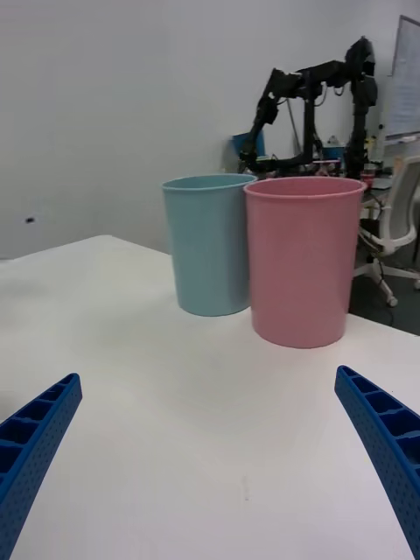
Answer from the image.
Guess how far the light blue bin at (207, 245) is from the lens. Answer: It's about 54.9 cm away.
Guess how far the pink bin at (299, 259) is from the lens. Answer: It's about 44.3 cm away.
Guess how far the point at (146, 380) is from the lens. Answer: It's about 46.0 cm away.
